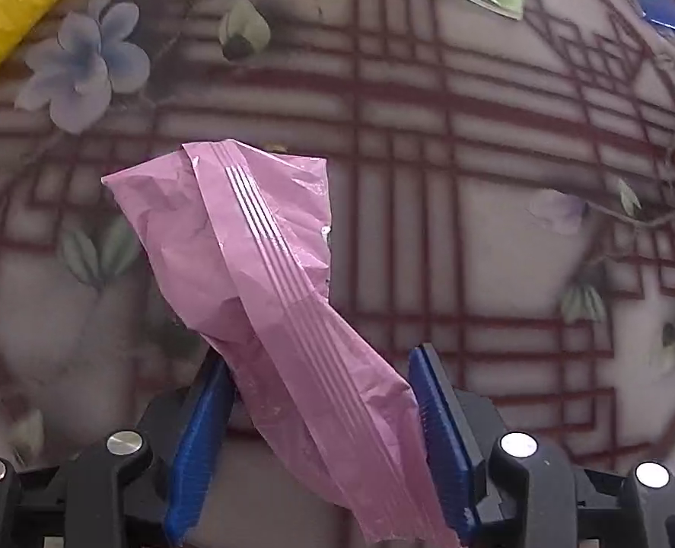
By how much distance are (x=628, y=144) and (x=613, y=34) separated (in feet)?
0.322

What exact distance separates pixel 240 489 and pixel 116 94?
0.169 m

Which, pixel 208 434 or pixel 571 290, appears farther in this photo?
pixel 571 290

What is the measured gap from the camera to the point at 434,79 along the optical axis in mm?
208

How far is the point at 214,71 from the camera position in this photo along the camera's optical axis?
0.190 metres

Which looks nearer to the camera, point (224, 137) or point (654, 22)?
point (224, 137)

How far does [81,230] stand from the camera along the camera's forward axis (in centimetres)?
16.2

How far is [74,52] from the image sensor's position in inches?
7.16

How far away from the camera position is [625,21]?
0.851 ft

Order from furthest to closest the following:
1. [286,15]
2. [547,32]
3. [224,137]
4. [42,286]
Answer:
[547,32]
[286,15]
[224,137]
[42,286]

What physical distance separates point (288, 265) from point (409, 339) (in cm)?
8.9

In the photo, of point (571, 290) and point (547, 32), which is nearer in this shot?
point (571, 290)

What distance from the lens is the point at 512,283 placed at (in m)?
0.186

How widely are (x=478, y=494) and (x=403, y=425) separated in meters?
0.031

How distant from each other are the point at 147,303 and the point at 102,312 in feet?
0.059

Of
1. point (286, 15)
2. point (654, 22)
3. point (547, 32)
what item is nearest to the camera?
point (286, 15)

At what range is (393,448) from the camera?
0.095m

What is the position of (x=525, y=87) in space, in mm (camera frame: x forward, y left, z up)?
(218, -100, 96)

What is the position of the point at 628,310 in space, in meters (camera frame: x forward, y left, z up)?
(0.193, -0.139, -0.020)

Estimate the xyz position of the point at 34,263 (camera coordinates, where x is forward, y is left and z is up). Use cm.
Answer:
(15.5, 11.8, 0.2)

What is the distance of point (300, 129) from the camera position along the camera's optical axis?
0.619 ft

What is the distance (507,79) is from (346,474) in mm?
207

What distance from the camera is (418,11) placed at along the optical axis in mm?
220
